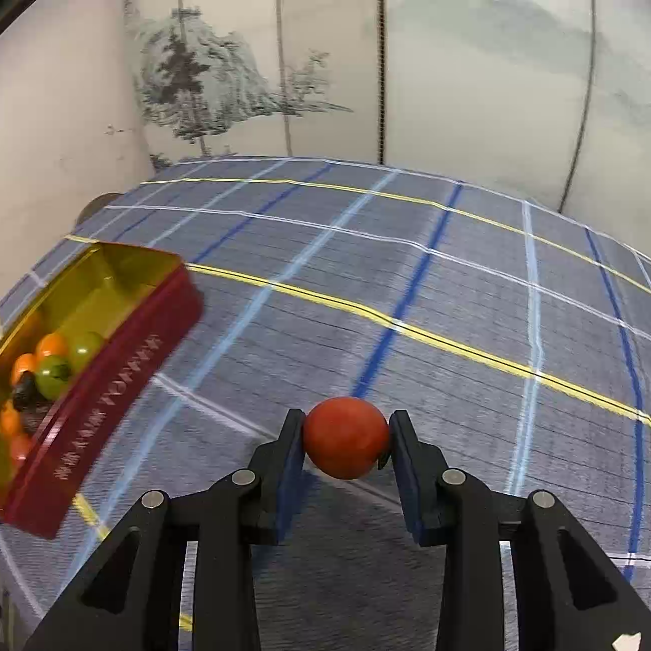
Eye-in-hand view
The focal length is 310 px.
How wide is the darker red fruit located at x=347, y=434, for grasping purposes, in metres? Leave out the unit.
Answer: 0.029
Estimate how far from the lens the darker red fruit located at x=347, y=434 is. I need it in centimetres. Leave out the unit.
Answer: 10.0
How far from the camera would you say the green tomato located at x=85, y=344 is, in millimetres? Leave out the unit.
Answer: 166
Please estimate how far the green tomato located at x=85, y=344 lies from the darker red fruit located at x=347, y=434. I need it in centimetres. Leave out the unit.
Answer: 20.5
